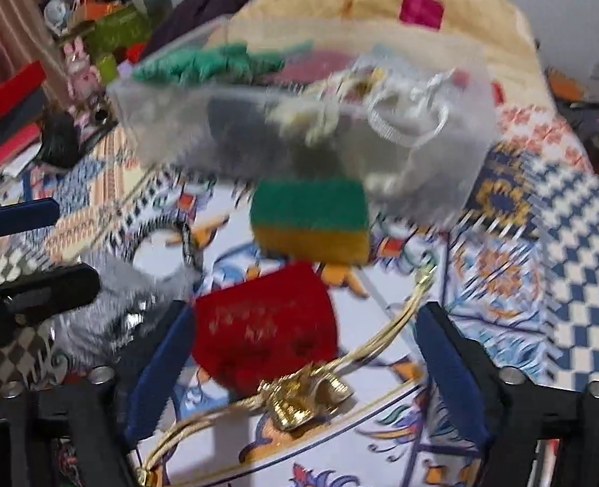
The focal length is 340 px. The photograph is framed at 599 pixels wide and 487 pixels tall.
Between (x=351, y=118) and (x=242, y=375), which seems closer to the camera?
(x=242, y=375)

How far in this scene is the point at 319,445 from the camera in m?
0.13

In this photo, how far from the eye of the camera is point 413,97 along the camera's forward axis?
6.05 inches

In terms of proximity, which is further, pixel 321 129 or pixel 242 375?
pixel 321 129

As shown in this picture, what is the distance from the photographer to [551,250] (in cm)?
17.8

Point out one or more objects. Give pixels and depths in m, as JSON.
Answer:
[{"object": "bed", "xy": [587, 209], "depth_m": 0.194}]

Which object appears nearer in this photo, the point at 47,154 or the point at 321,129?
the point at 321,129

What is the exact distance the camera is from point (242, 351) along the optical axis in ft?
0.45

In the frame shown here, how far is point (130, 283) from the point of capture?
6.46 inches

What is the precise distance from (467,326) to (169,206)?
8.13 inches

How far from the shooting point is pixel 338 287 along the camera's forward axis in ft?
0.59

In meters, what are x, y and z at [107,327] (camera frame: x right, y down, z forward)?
(-0.091, 0.041, 0.139)

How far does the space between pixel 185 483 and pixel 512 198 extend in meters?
0.27

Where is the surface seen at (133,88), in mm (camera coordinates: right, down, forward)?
(-116, -105, 196)

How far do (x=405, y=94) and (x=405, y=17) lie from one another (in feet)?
1.76

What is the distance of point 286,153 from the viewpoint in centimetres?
19.7

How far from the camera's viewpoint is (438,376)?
0.298 feet

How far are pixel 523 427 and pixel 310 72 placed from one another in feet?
1.14
